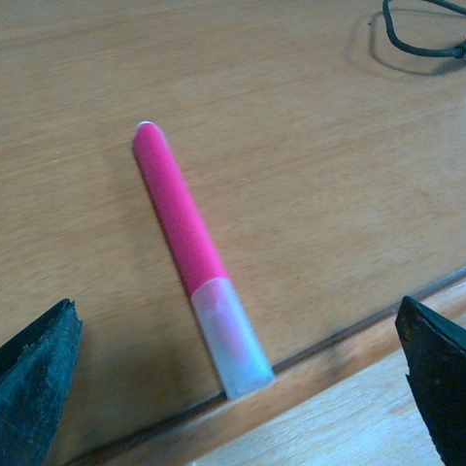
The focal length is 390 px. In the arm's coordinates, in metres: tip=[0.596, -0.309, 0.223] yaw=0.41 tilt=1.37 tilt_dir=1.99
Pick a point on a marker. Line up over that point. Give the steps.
Marker: at (240, 389)
Going straight down, the gripper lands at: (225, 365)
Gap right in the image ≈ 0.004 m
Gap up in the image ≈ -0.006 m
Image right, in the arm's axes = (cos(yaw), sin(yaw)) = (cos(0.41), sin(0.41)) = (0.917, 0.399)
Image up, in the arm's axes = (-sin(yaw), cos(yaw)) = (-0.399, 0.917)
Move = gap right × image right + gap up × image up = 0.004 × (0.917, 0.399) + (-0.006) × (-0.399, 0.917) = (0.006, -0.004) m
New position = tip + move = (0.596, -0.309) + (0.006, -0.004) = (0.602, -0.313) m
Length of the move = √(0.006² + (-0.004)²) = 0.007 m
Lined up to begin with (within 0.02 m)? 0.007 < 0.02, so yes
